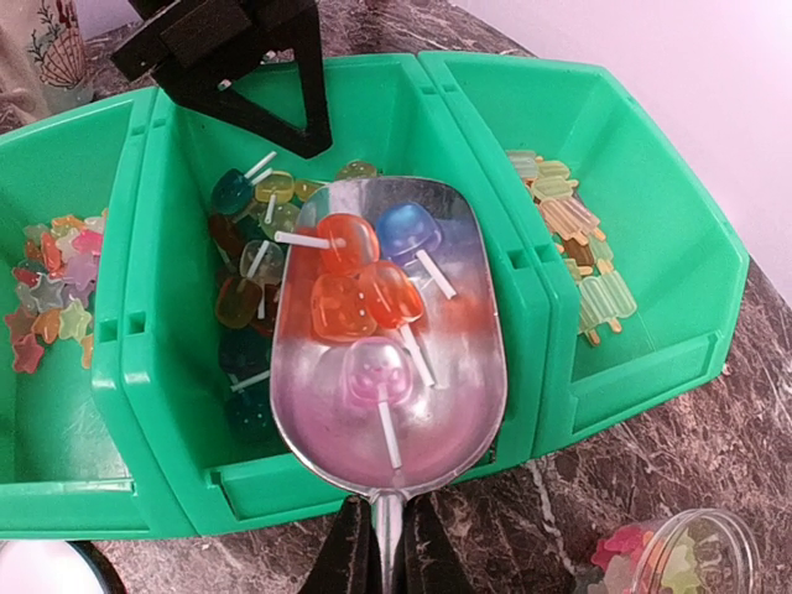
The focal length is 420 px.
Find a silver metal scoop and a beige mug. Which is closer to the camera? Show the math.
Silver metal scoop: pixel (331, 417), depth ≈ 9.3 cm
Beige mug: pixel (45, 81), depth ≈ 22.6 cm
Depths: 9.3 < 22.6
Closer to the camera: silver metal scoop
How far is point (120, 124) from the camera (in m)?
0.159
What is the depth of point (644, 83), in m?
0.369
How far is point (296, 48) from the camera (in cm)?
14.3
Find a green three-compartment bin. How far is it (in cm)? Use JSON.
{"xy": [139, 460], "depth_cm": 10.3}
